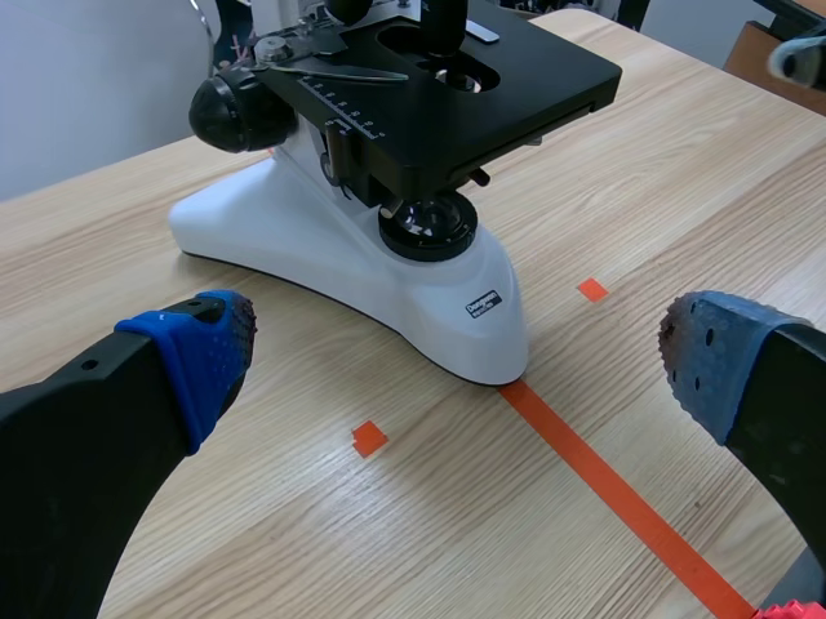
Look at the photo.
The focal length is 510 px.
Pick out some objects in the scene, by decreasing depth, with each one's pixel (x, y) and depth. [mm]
1. orange tape: [590, 288]; 404 mm
2. orange tape: [367, 437]; 321 mm
3. orange tape: [707, 586]; 272 mm
4. white and black microscope: [374, 116]; 229 mm

